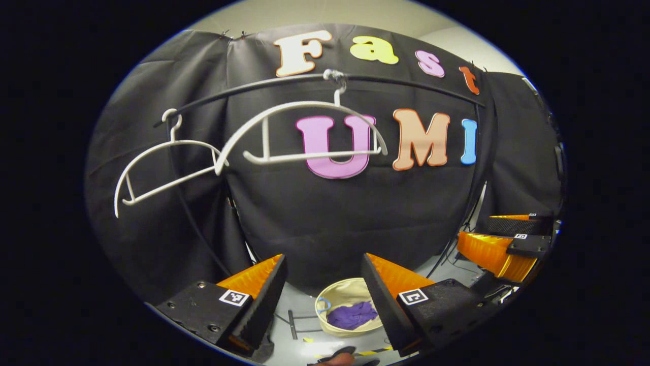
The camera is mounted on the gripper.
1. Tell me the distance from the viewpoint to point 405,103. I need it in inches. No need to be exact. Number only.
20
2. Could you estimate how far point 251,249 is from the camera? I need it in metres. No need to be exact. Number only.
0.72
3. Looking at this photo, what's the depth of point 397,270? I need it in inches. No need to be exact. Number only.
4
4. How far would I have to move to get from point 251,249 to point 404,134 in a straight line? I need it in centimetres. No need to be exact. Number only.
92
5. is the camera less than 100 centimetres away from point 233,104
Yes
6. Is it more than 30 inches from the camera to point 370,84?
No
